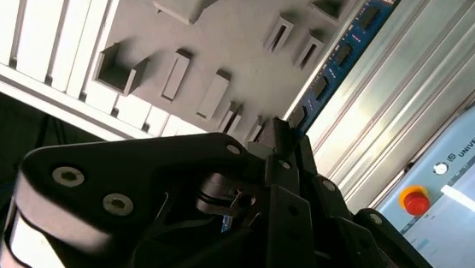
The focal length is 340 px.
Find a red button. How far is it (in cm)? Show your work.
Location: (415, 202)
Endpoints: (407, 195), (425, 212)
Size in the image = √((425 − 407)² + (212 − 195)²) = 25 px
Real size ≈ 3.0 cm
Depth = focal length × real size / size in the image = 340 × 3.0 / 25 = 40.8 cm
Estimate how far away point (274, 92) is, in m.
0.386
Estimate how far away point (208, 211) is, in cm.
11.0
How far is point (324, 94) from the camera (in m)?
0.151
